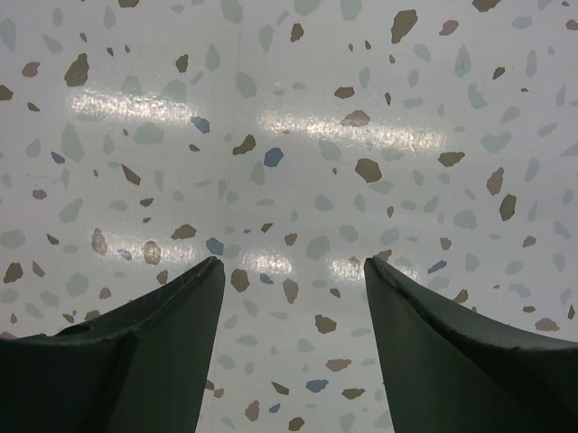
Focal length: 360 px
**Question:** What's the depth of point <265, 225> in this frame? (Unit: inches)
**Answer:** Roughly 10.7in.

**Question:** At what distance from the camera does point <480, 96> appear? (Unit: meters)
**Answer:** Estimated at 0.255m.

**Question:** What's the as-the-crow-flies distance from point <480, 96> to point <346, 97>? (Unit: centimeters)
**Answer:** About 9.8cm apart.

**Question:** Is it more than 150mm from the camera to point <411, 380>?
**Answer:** No

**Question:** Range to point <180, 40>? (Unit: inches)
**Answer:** Close to 9.6in.

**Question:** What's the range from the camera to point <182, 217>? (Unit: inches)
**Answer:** The camera is 10.6in from point <182, 217>.

